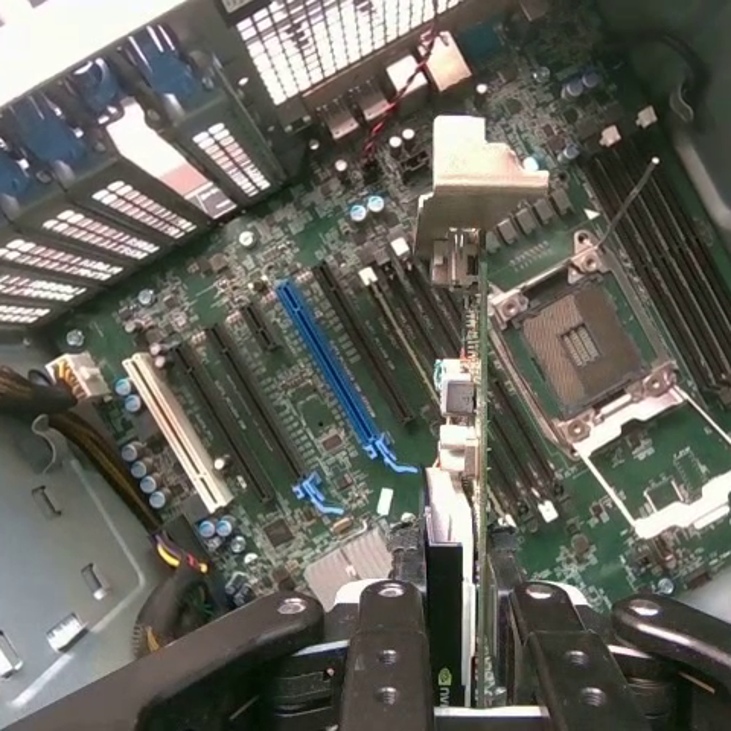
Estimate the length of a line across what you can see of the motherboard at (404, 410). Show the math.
Real size ≈ 30.6 cm
Opposite edges: (195, 529), (716, 234)
Size in pixels = √((716 − 195)² + (529 − 234)²) = 599 px
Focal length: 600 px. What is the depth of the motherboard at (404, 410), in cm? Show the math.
Distance from the camera = focal length × real size / size in pixels = 600 × 30.6 / 599 = 30.7 cm
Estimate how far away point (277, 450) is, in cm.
30.1
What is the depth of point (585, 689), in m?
0.08
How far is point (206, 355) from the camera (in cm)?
30.3
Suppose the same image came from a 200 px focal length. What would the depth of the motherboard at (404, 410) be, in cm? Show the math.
Distance from the camera = focal length × real size / size in pixels = 200 × 30.6 / 599 = 10.2 cm
